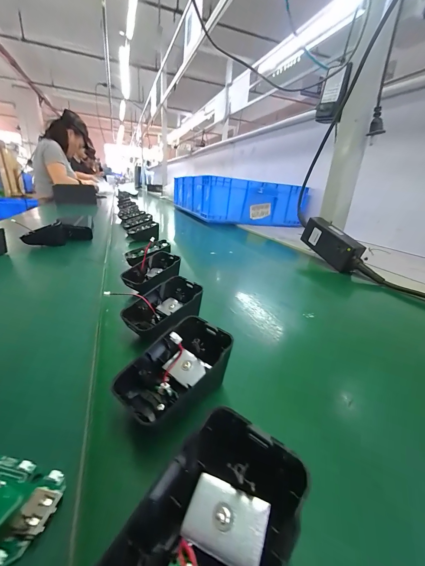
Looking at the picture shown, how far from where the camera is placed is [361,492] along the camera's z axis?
414 millimetres

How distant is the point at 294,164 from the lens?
115.6cm

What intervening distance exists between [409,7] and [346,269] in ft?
1.510

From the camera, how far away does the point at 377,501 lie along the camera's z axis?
398 millimetres

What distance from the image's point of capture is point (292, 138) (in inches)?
41.21

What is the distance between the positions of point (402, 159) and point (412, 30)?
0.896 ft

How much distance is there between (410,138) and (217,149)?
1302 millimetres

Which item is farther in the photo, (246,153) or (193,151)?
(193,151)

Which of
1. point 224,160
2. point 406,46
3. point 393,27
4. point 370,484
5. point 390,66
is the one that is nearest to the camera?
point 393,27

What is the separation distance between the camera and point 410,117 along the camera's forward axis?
61.2cm

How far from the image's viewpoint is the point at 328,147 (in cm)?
82.8

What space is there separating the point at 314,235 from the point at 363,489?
0.444 metres

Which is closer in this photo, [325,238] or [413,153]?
[325,238]

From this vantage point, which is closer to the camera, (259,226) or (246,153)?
(259,226)

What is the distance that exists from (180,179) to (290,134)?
1.664ft

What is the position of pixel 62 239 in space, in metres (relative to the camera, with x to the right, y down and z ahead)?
(-0.280, -0.081, 0.463)

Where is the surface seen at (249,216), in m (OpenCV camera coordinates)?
(0.131, -0.236, 0.882)

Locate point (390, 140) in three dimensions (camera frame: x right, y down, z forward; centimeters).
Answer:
(47.7, -38.2, 66.5)

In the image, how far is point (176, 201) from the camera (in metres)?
1.236

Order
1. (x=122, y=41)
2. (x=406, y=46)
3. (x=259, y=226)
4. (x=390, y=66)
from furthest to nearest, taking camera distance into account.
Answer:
(x=122, y=41) > (x=259, y=226) > (x=390, y=66) > (x=406, y=46)

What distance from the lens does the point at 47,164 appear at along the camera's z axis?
1579 millimetres

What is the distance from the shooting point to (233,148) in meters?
1.537

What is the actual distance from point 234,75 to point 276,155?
140.2 centimetres
